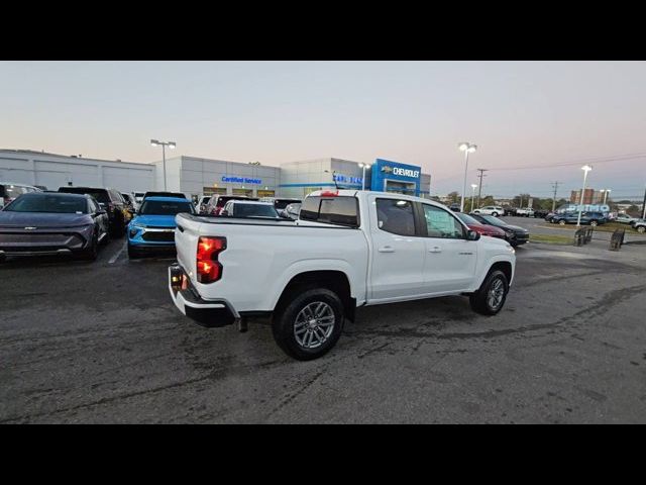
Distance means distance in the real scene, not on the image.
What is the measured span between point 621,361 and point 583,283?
5.52 meters

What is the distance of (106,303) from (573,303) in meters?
8.72

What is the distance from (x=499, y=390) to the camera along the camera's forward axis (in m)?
3.12

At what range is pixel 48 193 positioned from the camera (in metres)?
8.17

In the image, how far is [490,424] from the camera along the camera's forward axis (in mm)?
2619

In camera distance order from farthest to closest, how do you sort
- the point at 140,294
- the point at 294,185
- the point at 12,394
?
the point at 294,185 > the point at 140,294 > the point at 12,394

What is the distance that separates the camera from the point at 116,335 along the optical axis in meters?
4.00

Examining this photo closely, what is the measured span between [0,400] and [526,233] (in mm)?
17188

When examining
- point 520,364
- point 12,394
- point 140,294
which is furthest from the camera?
point 140,294

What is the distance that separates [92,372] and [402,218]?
396 cm

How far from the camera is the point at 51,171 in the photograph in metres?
44.7

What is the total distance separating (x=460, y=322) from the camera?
503cm

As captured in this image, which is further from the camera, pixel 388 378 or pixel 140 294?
pixel 140 294

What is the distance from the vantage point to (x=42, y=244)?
6.79m

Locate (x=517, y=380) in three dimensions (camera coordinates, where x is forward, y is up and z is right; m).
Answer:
(3.33, -1.45, 2.04)

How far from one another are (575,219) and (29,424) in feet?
159

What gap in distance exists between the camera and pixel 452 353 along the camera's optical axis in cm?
394

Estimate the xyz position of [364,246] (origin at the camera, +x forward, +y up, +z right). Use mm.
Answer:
(3836, -43, 507)

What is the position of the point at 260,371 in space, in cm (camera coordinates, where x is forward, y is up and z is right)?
(332, -135, -65)

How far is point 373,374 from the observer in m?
3.35

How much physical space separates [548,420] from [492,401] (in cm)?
43

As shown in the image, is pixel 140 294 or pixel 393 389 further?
pixel 140 294
